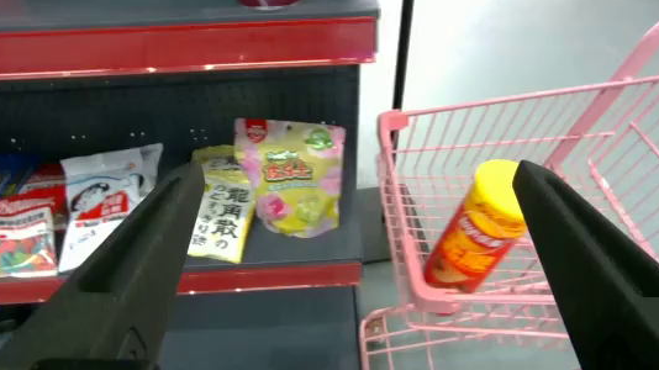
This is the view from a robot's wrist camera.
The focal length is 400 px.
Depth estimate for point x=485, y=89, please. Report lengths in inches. 81.9
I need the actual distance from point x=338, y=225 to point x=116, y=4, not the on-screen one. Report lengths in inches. 18.7
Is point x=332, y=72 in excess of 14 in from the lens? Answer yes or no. Yes.
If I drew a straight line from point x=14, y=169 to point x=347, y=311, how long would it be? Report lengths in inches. 31.5
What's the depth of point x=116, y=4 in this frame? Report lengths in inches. 15.2
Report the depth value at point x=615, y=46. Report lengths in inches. 92.8
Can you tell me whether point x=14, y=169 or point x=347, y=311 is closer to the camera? point x=14, y=169
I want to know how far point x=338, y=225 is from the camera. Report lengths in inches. 28.5
